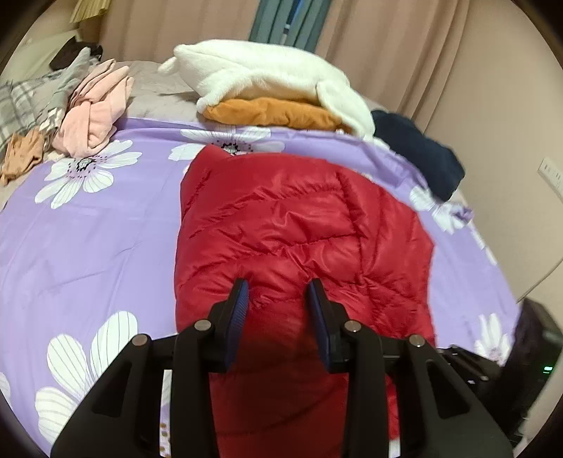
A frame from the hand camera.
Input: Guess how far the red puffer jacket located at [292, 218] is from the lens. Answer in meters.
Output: roughly 0.13 meters
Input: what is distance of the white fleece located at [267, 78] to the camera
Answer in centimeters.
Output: roughly 38 centimeters
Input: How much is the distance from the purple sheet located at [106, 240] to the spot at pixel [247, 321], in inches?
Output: roughly 9 inches
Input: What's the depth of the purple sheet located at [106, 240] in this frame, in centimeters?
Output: roughly 21 centimeters
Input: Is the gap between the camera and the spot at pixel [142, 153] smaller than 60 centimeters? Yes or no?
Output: yes
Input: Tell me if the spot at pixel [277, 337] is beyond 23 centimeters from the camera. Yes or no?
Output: no
